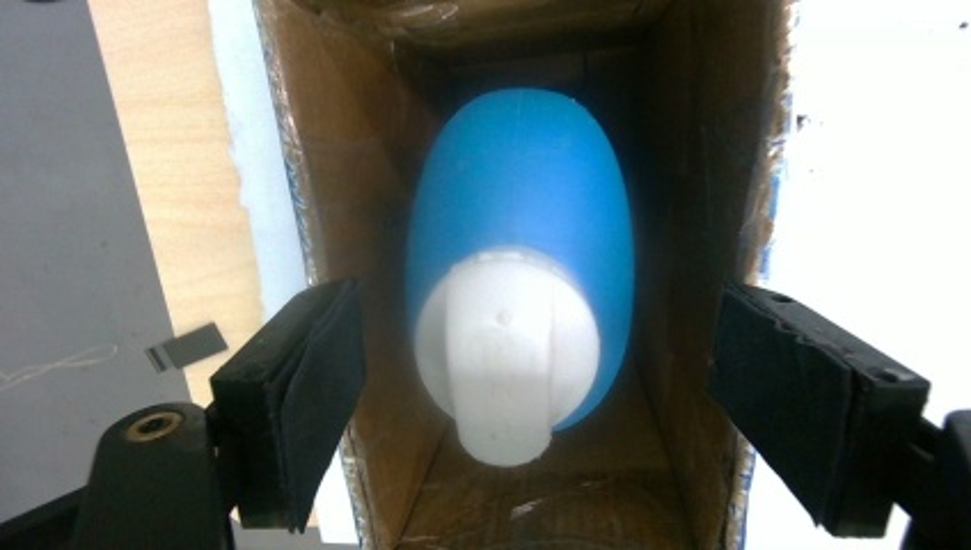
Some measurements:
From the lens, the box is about 16.1 cm away.
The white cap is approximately 3.2 cm in width.
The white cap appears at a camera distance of 8.0 cm.
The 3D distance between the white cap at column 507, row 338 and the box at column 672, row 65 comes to 12.6 cm.
